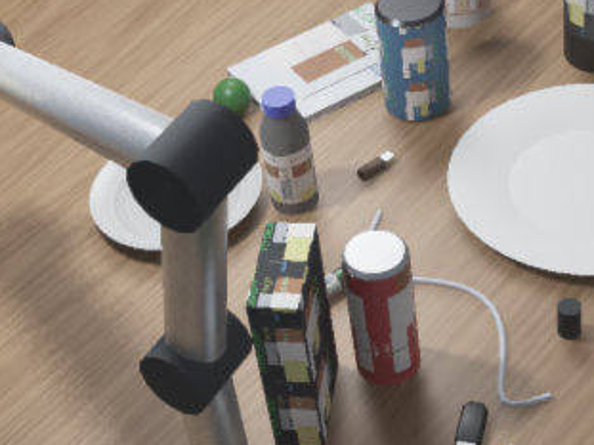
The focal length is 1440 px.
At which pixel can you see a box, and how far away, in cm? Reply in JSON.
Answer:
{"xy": [293, 335], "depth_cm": 106.1}

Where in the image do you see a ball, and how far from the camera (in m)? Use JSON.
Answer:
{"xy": [233, 94], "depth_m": 1.437}

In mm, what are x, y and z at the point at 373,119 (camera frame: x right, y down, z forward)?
(75, -102, 1436)

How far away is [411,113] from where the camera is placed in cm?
141.3

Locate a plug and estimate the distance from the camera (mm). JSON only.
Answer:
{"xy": [470, 428], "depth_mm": 1140}

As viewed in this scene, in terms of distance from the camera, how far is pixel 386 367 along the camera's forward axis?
3.840ft

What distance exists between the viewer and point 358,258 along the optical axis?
1.112m

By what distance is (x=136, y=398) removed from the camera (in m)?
1.214

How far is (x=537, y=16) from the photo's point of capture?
4.991 ft

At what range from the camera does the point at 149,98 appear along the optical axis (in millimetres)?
1505

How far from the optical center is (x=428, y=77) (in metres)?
1.384

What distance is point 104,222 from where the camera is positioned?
4.422 feet
